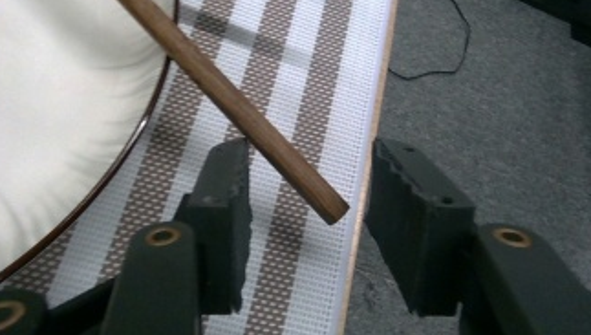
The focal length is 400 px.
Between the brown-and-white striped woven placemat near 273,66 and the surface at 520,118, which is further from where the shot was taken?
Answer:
the surface at 520,118
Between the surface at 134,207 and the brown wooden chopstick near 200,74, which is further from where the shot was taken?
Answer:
the surface at 134,207
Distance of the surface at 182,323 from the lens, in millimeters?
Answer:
roughly 51 millimeters
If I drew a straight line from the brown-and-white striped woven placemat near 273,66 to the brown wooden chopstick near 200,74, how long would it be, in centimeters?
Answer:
roughly 6.4 centimeters
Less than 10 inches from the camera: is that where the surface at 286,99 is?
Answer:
yes
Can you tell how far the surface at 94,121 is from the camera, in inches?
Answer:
roughly 4.4 inches
